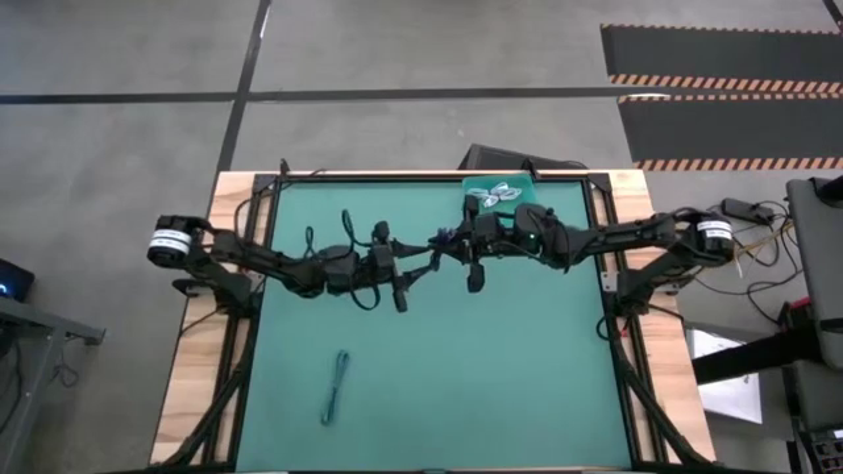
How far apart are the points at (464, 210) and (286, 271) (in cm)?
36.7
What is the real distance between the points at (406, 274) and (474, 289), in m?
0.14
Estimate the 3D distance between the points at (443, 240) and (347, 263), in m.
0.19
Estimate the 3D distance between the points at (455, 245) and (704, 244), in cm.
41.6
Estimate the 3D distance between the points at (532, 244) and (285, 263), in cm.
45.8
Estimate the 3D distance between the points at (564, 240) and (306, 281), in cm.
49.7
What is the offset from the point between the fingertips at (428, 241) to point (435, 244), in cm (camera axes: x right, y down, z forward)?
1.2, 0.5, -0.7
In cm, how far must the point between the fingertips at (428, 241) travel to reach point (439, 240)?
2.1
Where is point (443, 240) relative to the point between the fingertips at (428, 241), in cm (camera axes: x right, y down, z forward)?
2.8, -0.2, 1.0
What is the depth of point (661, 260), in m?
0.82
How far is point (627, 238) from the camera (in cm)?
72.4
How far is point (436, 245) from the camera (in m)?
0.79
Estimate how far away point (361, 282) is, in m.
0.83
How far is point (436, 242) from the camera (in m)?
0.79
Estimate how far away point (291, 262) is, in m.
0.80
